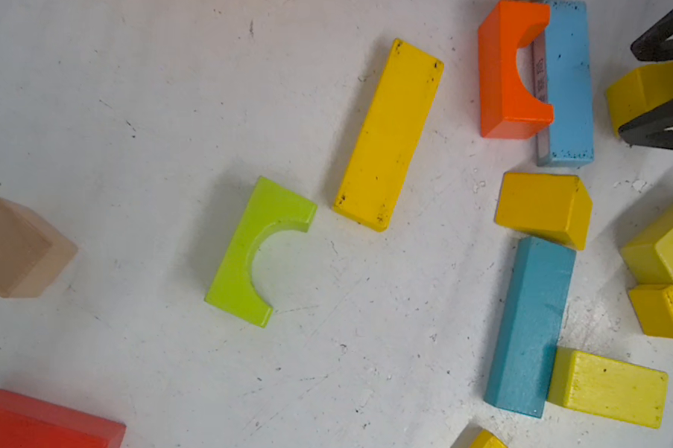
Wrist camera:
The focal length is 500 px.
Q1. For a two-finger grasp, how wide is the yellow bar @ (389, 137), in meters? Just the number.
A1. 0.029

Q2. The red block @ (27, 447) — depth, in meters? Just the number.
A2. 0.207

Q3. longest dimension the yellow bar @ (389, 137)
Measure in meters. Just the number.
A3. 0.091

